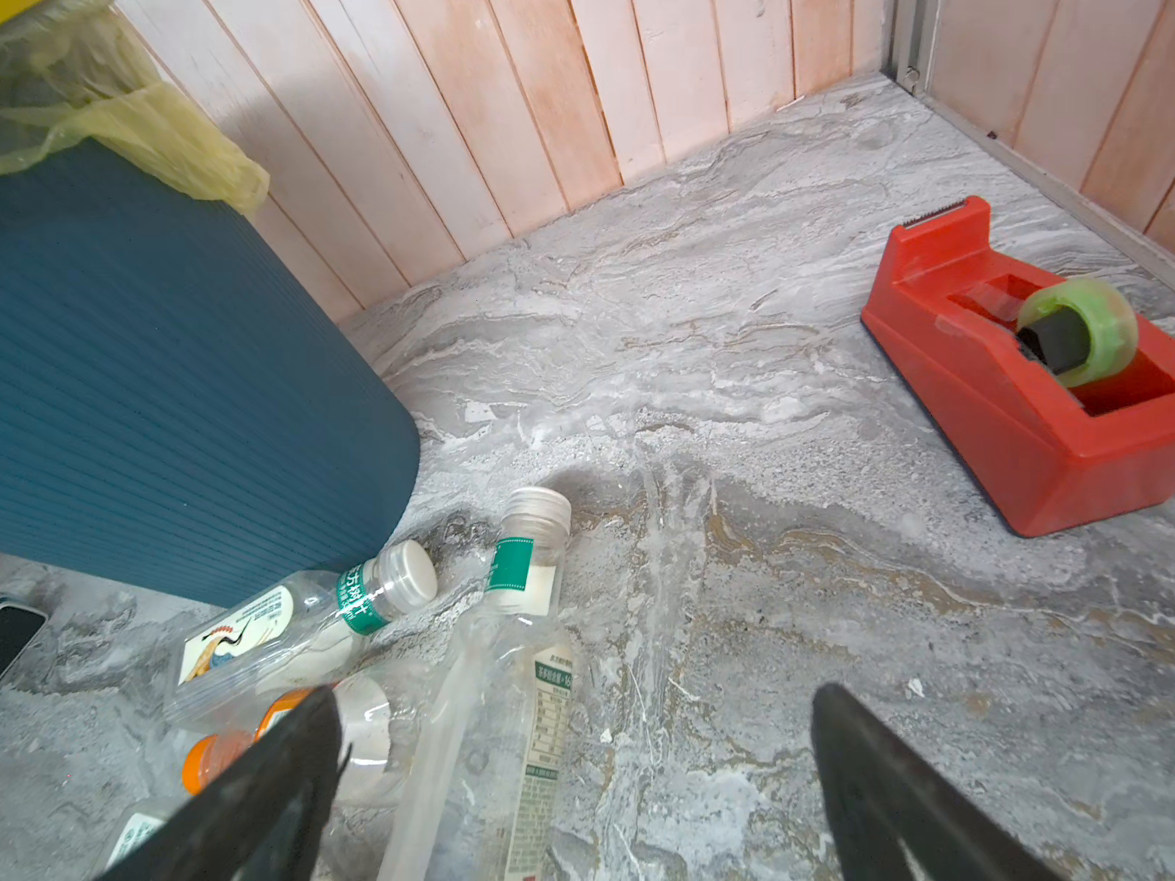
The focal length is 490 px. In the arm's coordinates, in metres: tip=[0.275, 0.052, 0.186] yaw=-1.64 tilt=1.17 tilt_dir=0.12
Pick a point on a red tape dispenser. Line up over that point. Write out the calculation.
Red tape dispenser: at (1144, 423)
Spot straight below the gripper: (722, 782)
Gap right in the picture ~ 0.176 m
Gap up in the picture ~ 0.088 m
Picture right, in the arm's axes = (cos(yaw), sin(yaw)) = (cos(-1.64), sin(-1.64)) = (-0.069, -0.998)
Picture up, in the arm's axes = (-sin(yaw), cos(yaw)) = (0.998, -0.069)
Move = gap right * picture right + gap up * picture up = 0.176 * (-0.069, -0.998) + 0.088 * (0.998, -0.069) = (0.076, -0.182) m
New position = tip + move = (0.275, 0.052) + (0.076, -0.182) = (0.351, -0.130) m
Length of the move = sqrt(0.076**2 + (-0.182)**2) = 0.197 m
Already lined up (within 0.02 m)? 0.197 >= 0.02, so no
